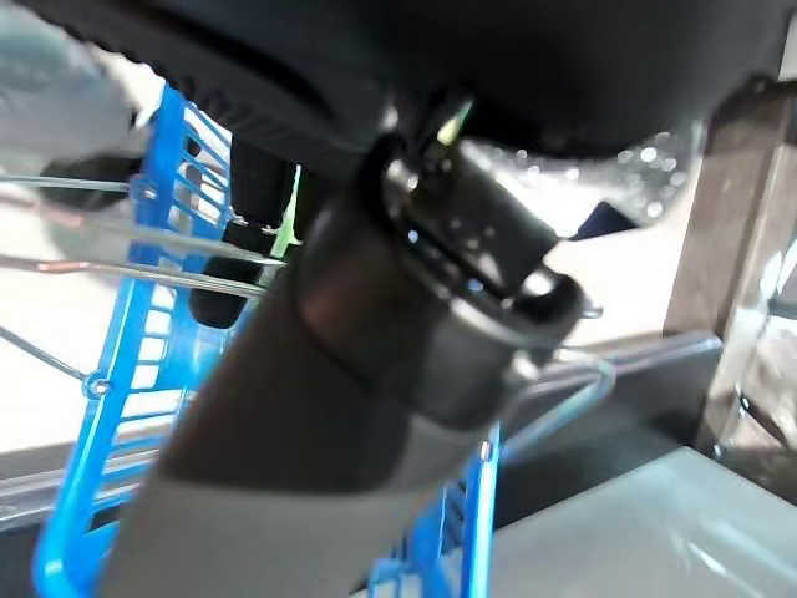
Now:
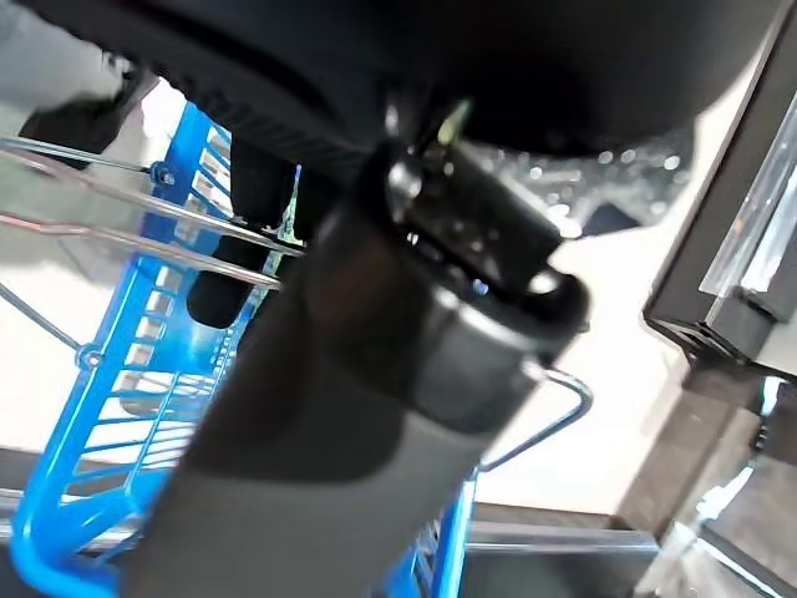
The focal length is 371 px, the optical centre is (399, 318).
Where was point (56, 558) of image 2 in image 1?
out of view
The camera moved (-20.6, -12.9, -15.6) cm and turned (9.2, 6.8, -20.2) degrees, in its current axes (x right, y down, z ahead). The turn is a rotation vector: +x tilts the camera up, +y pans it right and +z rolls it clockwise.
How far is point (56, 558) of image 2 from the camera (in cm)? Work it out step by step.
In image 1: out of view, so can't triangulate
Depth: about 21.8 cm
